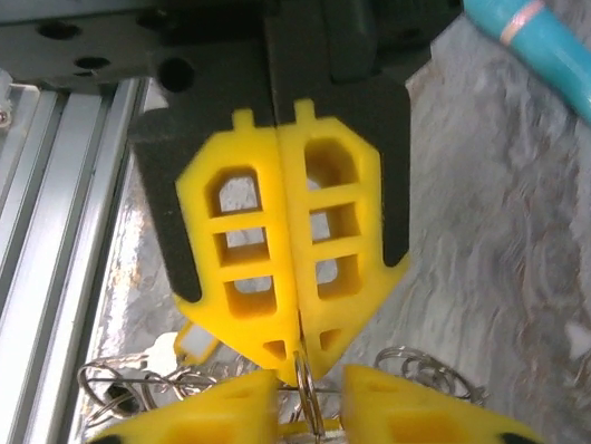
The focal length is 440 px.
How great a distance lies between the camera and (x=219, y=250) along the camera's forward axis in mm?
88

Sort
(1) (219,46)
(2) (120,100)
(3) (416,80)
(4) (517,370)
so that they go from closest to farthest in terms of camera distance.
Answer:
(1) (219,46) < (4) (517,370) < (2) (120,100) < (3) (416,80)

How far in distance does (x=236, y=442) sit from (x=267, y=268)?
3.4 centimetres

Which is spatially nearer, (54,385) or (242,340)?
(242,340)

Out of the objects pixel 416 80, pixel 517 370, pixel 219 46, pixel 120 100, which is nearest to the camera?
pixel 219 46

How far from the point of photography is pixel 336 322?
0.096 metres

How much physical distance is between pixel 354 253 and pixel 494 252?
0.228 m

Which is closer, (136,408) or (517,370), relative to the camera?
(136,408)

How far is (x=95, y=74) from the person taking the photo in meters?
0.092

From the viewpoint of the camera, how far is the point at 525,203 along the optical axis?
0.989 ft

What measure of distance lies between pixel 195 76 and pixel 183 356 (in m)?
0.198

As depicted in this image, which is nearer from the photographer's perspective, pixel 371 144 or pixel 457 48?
pixel 371 144

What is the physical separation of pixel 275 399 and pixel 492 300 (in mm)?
231

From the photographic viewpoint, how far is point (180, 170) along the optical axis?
0.262 ft

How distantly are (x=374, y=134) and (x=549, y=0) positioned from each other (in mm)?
416

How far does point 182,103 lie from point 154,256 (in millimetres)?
203

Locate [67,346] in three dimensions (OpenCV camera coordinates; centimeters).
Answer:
(-12.6, 6.9, 24.3)

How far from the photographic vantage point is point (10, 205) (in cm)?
27.1

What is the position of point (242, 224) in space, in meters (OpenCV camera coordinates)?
(-0.010, 0.001, 0.085)

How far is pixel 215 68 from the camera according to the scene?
78 mm

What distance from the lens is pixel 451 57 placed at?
0.349 meters

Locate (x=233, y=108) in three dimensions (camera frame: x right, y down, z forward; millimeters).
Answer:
(-11, -20, 79)

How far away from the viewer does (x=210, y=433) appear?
2.87 inches
